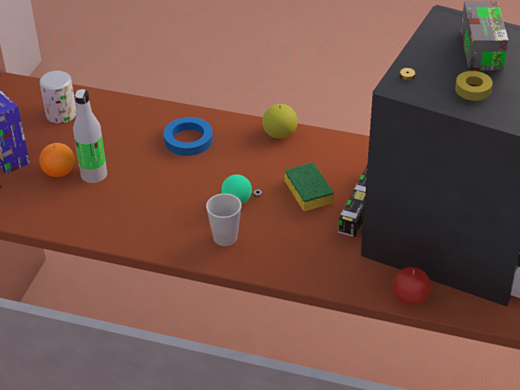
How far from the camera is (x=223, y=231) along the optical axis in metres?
2.260

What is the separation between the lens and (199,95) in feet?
12.606

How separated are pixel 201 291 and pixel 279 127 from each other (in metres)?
0.810

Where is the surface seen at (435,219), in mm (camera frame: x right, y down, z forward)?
(342, 48, 2106)

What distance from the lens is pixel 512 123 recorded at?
1912 mm

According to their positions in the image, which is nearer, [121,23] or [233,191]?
[233,191]

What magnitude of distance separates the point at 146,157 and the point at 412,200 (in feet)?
2.309

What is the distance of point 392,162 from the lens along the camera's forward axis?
2.065m

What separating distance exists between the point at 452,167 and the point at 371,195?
20.4cm

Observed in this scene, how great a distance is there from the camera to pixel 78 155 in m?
2.413

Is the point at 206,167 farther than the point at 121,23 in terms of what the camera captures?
No

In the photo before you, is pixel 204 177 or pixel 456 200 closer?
pixel 456 200

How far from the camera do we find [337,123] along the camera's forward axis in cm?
371.8

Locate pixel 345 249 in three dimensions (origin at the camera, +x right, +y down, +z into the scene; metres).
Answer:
(0.182, 0.116, 2.285)

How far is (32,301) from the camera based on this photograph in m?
3.134

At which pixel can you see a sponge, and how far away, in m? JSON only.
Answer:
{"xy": [309, 186], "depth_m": 2.383}

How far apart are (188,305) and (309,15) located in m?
1.551

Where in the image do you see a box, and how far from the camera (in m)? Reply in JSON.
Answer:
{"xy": [483, 36], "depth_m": 1.993}

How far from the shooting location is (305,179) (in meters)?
2.399
